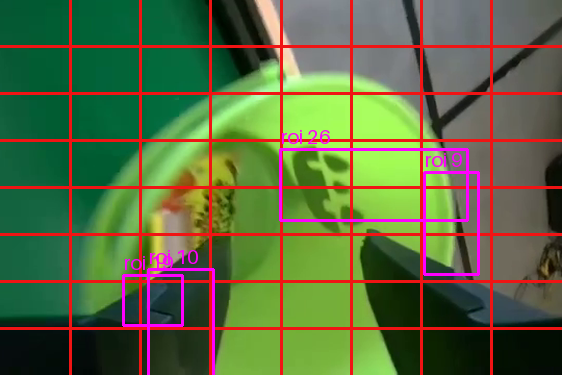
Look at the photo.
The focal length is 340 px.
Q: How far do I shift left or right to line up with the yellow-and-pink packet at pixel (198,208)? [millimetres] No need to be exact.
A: Roughly 46 mm left.
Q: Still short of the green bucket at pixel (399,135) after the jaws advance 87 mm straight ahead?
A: no
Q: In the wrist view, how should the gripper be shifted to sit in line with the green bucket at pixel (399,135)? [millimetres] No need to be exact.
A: Needs 42 mm right and 28 mm up to point at the green bucket at pixel (399,135).
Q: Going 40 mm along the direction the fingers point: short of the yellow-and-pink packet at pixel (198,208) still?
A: yes
